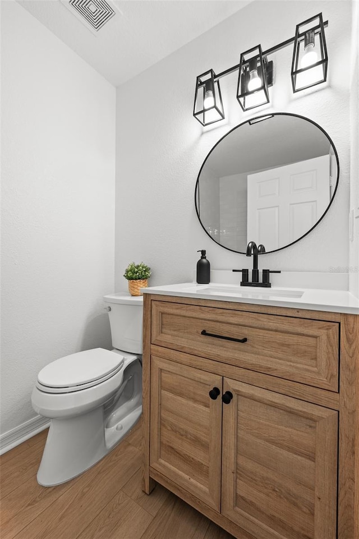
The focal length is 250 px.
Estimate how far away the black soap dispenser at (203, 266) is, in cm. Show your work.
Opposite edges: (203, 249), (203, 284)
Physical size ~ 20.1 cm
Size in the image = 284 - 249 = 35 px
Distance = focal length * physical size / size in the image = 250 * 20.1 / 35 = 143.6 cm
